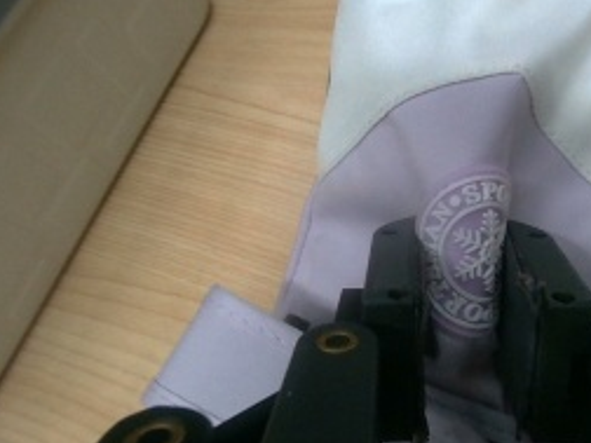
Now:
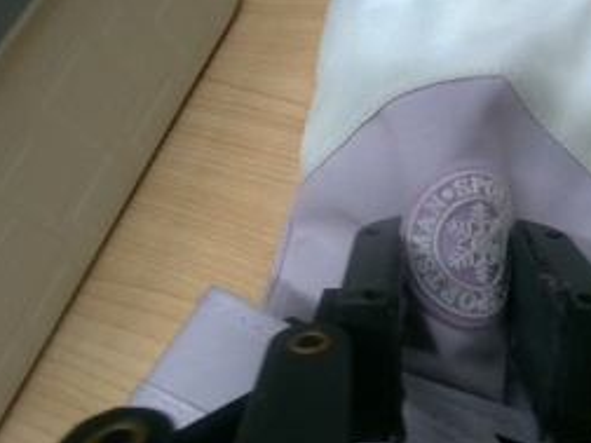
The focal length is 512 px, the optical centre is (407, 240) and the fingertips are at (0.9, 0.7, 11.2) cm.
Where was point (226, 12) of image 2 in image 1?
[196, 22]
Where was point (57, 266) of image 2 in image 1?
[36, 262]
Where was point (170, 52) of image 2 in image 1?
[142, 60]
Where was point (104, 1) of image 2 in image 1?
[80, 14]
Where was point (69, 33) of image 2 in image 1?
[47, 45]
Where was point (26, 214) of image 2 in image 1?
[7, 213]
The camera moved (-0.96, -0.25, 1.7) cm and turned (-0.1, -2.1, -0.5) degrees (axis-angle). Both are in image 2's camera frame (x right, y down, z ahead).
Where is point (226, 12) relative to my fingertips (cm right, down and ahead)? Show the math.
In image 1: (196, 22)
Lens distortion: small
Without the rotation = (196, 22) rotated by (0.1, 2.1, 0.5) degrees = (219, 22)
Disparity in y = 22 − 12 = 10 px
Pixels from centre = 22 − 240 = -218 px
Depth = (focal length × move down − pixels from centre × move ahead) ÷ disparity = (512 × (-0.25) − (-218) × 1.7) ÷ 10 = (-128 − (-370.6)) ÷ 10 = 242.6 ÷ 10 = 24.3 cm
Right of the camera = (x − centre x) × depth ÷ focal length = (226 − 407) × 24.3 ÷ 512 = -8.6 cm
Down from the camera = (y − centre y) × depth ÷ focal length = (12 − 240) × 24.3 ÷ 512 = -10.8 cm
Offset = (right, down, depth) − fingertips = (-8.6, -10.8, 24.3) − (0.9, 0.7, 11.2) = (-9.5, -11.5, 13.1) cm
Between the fingers? no
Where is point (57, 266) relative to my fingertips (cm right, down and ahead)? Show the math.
In image 1: (36, 262)
Lens distortion: small
Without the rotation = (36, 262) rotated by (0.1, 2.1, 0.5) degrees = (64, 257)
Disparity in y = 257 − 266 = -9 px, too small to triangulate
Estimated depth ≈ 18.5 cm
Right of the camera ≈ -12.8 cm
Down from the camera ≈ 0.9 cm
Offset = (right, down, depth) − fingertips = (-12.8, 0.9, 18.5) − (0.9, 0.7, 11.2) = (-13.7, 0.2, 7.3) cm
Between the fingers? no
